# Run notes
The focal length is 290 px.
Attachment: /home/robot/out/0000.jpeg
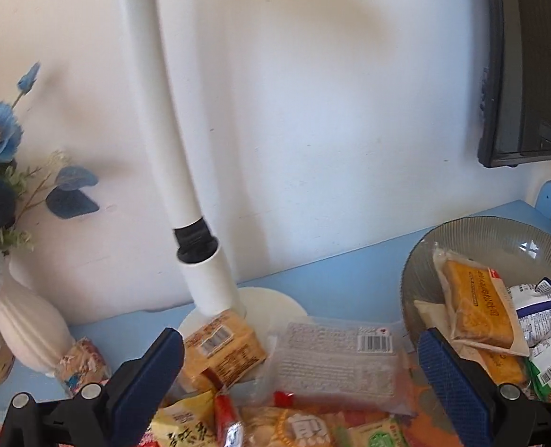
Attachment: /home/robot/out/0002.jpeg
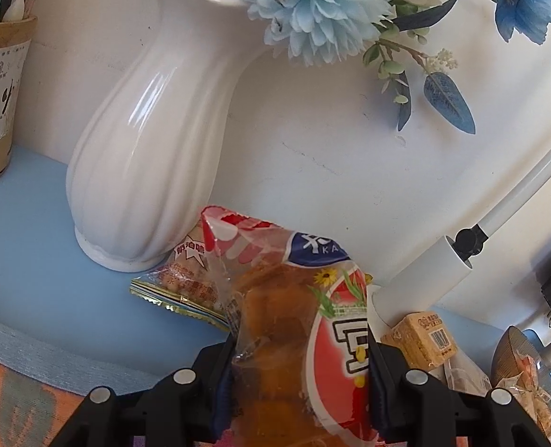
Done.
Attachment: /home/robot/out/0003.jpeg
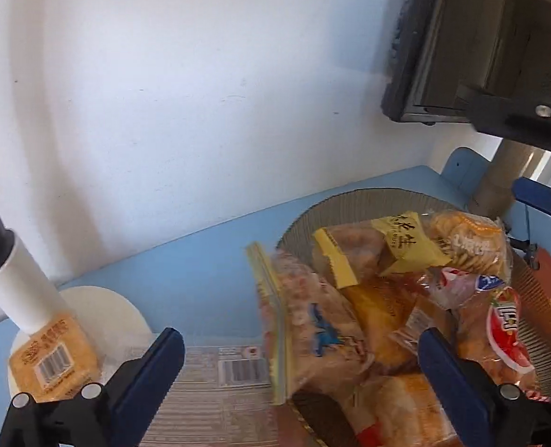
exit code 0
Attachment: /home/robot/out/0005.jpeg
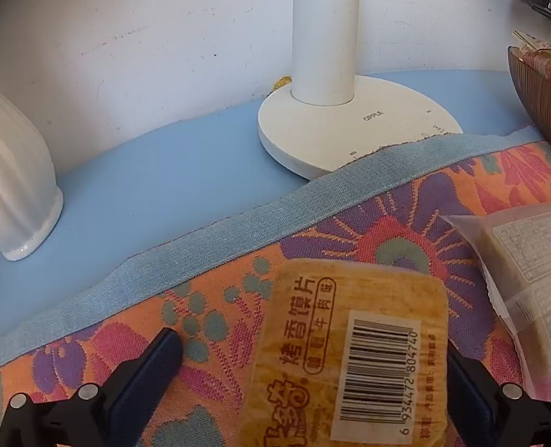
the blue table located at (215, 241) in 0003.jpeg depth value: 32.3 cm.
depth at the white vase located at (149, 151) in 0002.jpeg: 12.3 cm.
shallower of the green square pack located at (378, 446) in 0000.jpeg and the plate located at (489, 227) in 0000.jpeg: The green square pack.
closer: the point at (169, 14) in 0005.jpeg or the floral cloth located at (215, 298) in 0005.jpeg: The floral cloth located at (215, 298) in 0005.jpeg.
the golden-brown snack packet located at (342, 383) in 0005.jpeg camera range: 6.4 cm.
